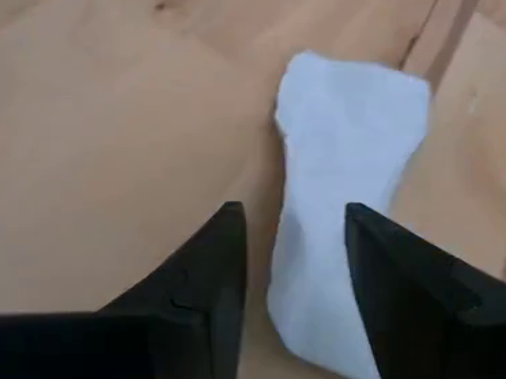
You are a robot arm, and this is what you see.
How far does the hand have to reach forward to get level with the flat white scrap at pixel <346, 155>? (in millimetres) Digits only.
36

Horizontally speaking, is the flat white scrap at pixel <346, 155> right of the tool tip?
yep

